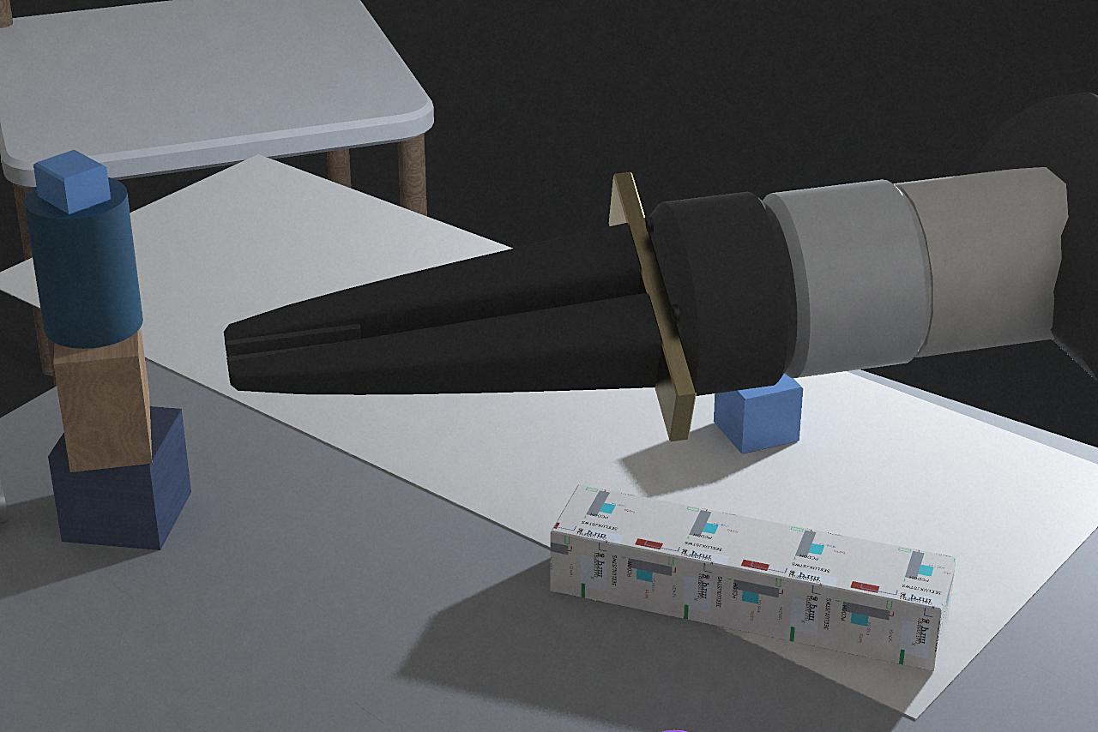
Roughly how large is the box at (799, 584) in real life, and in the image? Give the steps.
Physical size ≈ 19.6 cm
Endpoints: (550, 535), (948, 614)
Apparent size = sqrt((948 - 550)^2 + (614 - 535)^2) = 406 px
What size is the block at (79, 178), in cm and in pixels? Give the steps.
Physical size ≈ 3.6 cm
Endpoints: (38, 193), (106, 170)
Apparent size = sqrt((106 - 38)^2 + (193 - 170)^2) = 72 px
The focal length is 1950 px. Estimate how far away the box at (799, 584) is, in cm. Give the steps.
Depth = focal length * physical size / apparent size = 1950 * 19.6 / 406 = 94.1 cm
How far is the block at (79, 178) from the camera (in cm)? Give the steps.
Depth = focal length * physical size / apparent size = 1950 * 3.6 / 72 = 97.5 cm
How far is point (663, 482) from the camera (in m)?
1.069
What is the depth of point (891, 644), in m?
0.930
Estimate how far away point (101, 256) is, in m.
0.942
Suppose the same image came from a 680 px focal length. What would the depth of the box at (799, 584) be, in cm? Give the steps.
Depth = focal length * physical size / apparent size = 680 * 19.6 / 406 = 32.8 cm
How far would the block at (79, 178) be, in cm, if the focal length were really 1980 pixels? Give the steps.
Depth = focal length * physical size / apparent size = 1980 * 3.6 / 72 = 99.0 cm
